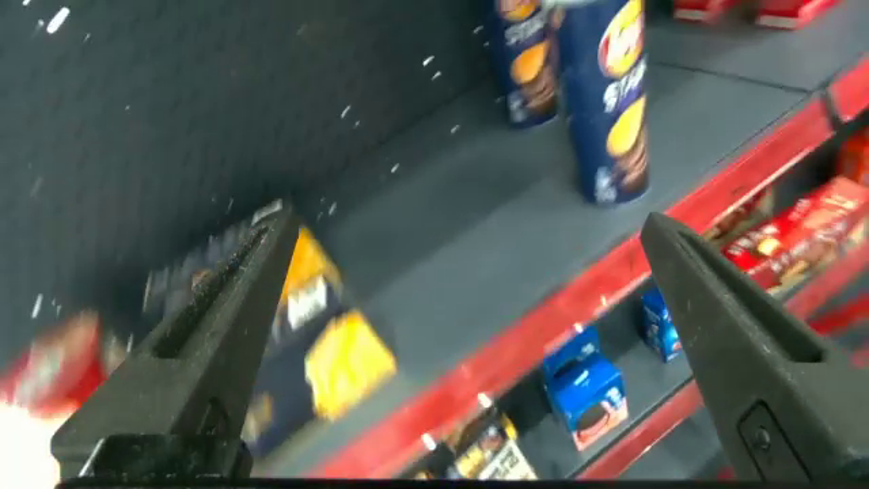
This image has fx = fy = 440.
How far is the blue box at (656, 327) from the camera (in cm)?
71.7
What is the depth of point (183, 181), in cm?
46.5
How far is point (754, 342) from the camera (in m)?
0.080
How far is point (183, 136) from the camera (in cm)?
44.6
